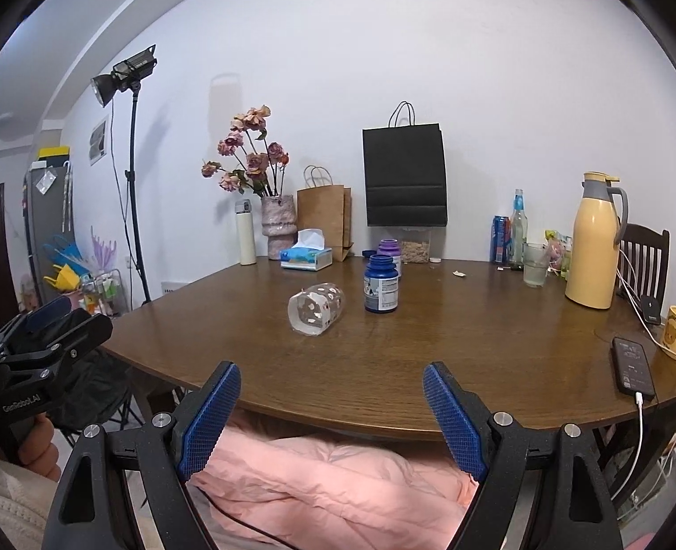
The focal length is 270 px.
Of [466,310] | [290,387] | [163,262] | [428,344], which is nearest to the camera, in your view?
[290,387]

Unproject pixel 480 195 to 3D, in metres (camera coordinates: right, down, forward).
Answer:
(0.491, -0.279, 0.823)

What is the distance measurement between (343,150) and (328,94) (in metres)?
0.246

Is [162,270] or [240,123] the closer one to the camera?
[240,123]

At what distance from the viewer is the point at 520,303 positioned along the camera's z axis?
1.595 ft

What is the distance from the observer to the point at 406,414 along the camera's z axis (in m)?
0.238

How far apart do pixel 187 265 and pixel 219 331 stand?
104.5cm

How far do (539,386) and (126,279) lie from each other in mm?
2161

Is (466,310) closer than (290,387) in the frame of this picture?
No

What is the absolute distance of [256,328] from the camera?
0.443 meters

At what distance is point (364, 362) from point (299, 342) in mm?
109

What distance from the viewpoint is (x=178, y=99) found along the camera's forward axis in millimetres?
1053

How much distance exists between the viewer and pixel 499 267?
0.783 meters

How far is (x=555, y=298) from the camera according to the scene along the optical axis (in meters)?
0.498

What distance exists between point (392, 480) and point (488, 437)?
0.207 meters

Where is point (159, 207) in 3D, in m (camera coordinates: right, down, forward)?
(-0.994, -0.392, 1.255)

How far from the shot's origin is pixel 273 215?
3.088 ft

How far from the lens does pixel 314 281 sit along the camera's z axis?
705mm

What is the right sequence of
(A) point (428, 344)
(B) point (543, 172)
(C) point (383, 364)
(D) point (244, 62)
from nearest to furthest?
(C) point (383, 364) → (A) point (428, 344) → (B) point (543, 172) → (D) point (244, 62)

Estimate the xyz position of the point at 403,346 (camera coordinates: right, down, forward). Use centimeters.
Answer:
(9.4, 10.0, 37.0)

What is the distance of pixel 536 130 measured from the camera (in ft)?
2.242

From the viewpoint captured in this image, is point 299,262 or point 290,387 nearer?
point 290,387

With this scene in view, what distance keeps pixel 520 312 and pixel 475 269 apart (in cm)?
33.9
